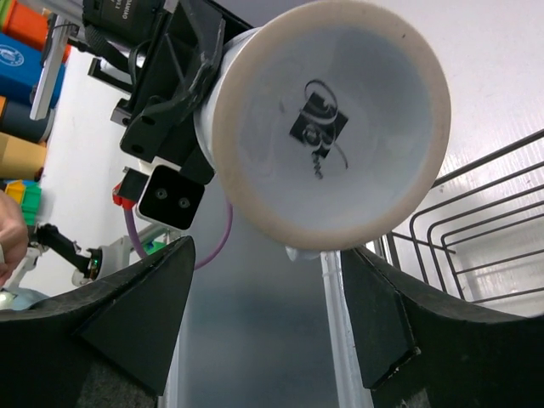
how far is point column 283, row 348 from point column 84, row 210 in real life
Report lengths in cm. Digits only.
123.8
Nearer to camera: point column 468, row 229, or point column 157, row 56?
point column 157, row 56
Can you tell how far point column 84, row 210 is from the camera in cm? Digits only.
140.6
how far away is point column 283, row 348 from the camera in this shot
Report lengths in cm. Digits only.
50.9
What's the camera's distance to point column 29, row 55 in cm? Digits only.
206.6
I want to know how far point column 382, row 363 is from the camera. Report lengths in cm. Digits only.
8.7
